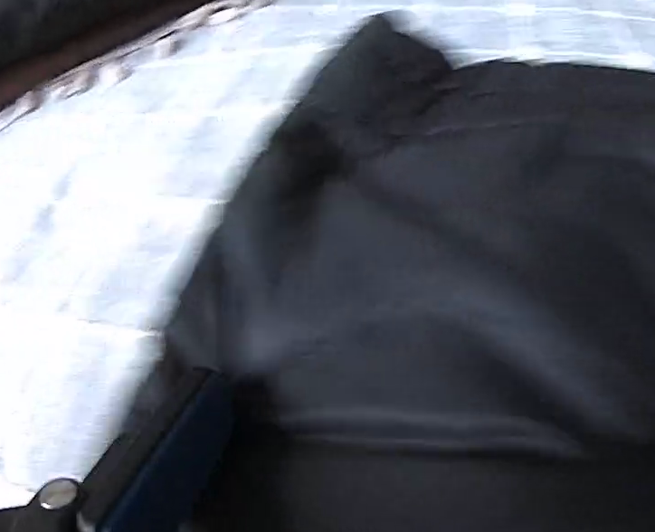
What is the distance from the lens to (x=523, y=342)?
0.399 feet

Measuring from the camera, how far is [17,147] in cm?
32.1

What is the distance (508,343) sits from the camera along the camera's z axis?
0.123m

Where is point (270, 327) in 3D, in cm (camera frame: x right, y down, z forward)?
(-1.5, 1.6, 14.3)

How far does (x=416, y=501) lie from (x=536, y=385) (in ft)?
0.122

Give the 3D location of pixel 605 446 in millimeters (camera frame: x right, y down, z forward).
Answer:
(59, 41, 107)

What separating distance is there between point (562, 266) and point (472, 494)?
6.1 centimetres

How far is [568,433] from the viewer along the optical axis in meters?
0.110

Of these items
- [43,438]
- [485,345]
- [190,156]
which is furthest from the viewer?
[190,156]

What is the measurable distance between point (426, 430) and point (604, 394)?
4.0 cm

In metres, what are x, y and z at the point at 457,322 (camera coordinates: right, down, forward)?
(0.031, 0.014, 0.130)

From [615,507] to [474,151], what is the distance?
110 mm

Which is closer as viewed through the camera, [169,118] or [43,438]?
[43,438]

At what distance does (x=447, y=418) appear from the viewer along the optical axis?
0.384ft

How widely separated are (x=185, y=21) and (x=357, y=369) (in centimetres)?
37.6

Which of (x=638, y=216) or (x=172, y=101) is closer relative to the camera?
(x=638, y=216)

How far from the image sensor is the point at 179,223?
25.4 cm

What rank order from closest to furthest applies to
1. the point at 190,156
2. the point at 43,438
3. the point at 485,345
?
1. the point at 485,345
2. the point at 43,438
3. the point at 190,156

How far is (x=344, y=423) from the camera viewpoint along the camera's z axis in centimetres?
12.4

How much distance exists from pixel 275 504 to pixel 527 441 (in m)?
0.057

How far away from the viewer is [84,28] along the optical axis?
359 mm

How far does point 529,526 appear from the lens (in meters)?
0.100

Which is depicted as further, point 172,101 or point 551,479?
point 172,101
